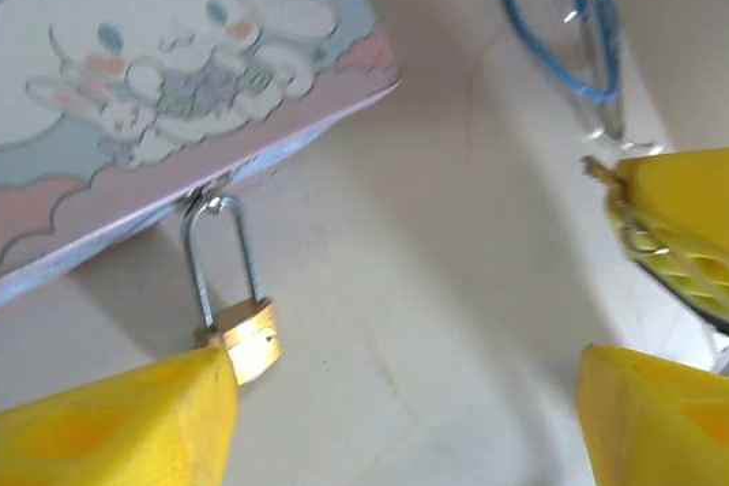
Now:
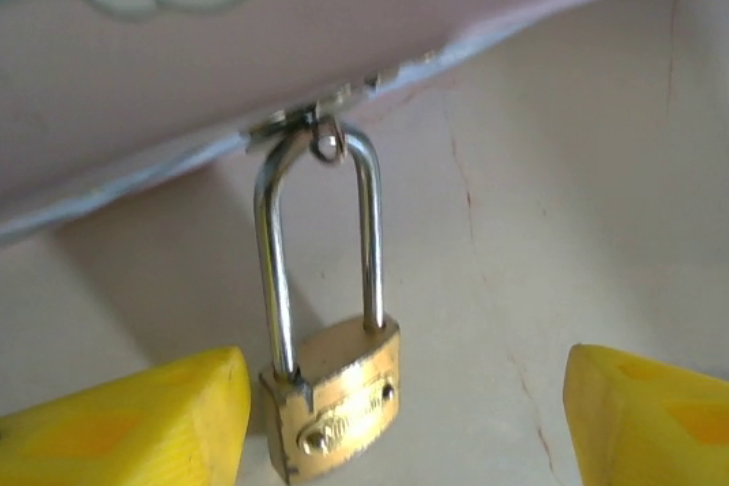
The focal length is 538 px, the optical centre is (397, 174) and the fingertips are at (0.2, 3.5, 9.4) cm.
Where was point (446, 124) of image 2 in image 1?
[299, 187]
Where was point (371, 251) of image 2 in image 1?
[248, 257]
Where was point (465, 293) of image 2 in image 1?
[323, 287]
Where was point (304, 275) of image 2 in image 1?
[216, 281]
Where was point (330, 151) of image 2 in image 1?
[214, 207]
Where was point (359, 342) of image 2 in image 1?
[249, 310]
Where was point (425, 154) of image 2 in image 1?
[287, 206]
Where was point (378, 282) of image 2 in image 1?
[255, 275]
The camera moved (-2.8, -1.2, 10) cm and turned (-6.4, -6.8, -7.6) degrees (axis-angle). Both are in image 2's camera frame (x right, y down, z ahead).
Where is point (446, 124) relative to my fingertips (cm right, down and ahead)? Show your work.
In image 1: (299, 187)
Lens distortion: small
With the camera's turn undone = (299, 187) rotated by (6.4, 6.8, 7.6) degrees = (367, 118)
Shift in x = 367 - 446 = -79 px
Pixels from centre = 367 - 397 = -30 px
Depth = (focal length * move right - pixels from centre * move ahead) / shift = (538 * (-2.8) - (-30) * 10) / (-79) = (-1506.4 - (-300)) / (-79) = -1206.4 / (-79) = 15.3 cm
Right of the camera = (x - centre x) * depth / focal length = (446 - 397) * 15.3 / 538 = 1.4 cm
Down from the camera = (y - centre y) * depth / focal length = (124 - 174) * 15.3 / 538 = -1.4 cm
Offset = (right, down, depth) - fingertips = (1.4, -1.4, 15.3) - (0.2, 3.5, 9.4) = (1.2, -4.9, 5.9) cm
Between the fingers? no
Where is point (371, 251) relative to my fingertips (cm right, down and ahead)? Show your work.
In image 1: (248, 257)
Lens distortion: small
With the camera's turn undone = (248, 257) rotated by (6.4, 6.8, 7.6) degrees = (310, 180)
Shift in y = 180 - 251 = -71 px
Pixels from centre = 180 - 174 = 6 px
Depth = (focal length * move down - pixels from centre * move ahead) / shift = (538 * (-1.2) - 6 * 10) / (-71) = (-645.6 - 60) / (-71) = -705.6 / (-71) = 9.9 cm
Right of the camera = (x - centre x) * depth / focal length = (371 - 397) * 9.9 / 538 = -0.5 cm
Down from the camera = (y - centre y) * depth / focal length = (251 - 174) * 9.9 / 538 = 1.4 cm
Offset = (right, down, depth) - fingertips = (-0.5, 1.4, 9.9) - (0.2, 3.5, 9.4) = (-0.7, -2.1, 0.5) cm
Between the fingers? maybe
